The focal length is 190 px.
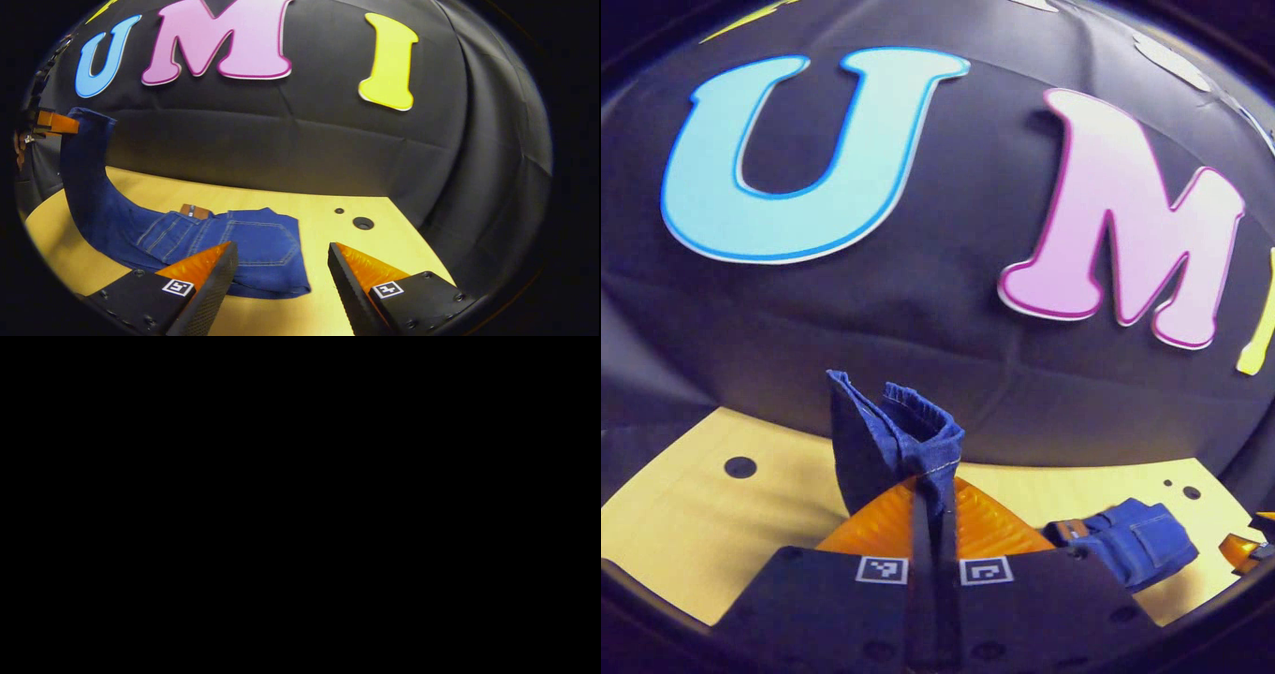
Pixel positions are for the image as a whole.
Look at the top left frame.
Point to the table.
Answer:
(279, 326)

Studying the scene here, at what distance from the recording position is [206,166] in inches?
17.37

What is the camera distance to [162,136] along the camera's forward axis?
37.8cm

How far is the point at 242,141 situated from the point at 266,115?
9.5 cm

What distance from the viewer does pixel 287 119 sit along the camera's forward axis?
39.1 centimetres

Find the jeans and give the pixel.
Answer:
(103,214)

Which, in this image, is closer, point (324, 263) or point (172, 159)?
point (324, 263)

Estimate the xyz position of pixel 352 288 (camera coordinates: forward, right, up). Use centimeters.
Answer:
(7.7, 3.2, -7.5)

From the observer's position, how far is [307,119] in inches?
15.53

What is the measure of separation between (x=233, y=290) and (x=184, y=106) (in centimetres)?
43.5

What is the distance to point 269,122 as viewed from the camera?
1.280 feet

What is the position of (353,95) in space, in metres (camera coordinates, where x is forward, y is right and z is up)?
(0.369, 0.124, 0.185)

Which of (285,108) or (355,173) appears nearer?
(285,108)

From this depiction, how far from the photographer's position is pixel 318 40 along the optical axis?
0.296m

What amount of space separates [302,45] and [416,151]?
1.436ft

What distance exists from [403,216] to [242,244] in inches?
17.36

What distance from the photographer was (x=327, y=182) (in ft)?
1.638

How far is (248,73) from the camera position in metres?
0.321

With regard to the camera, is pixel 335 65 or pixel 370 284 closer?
pixel 370 284
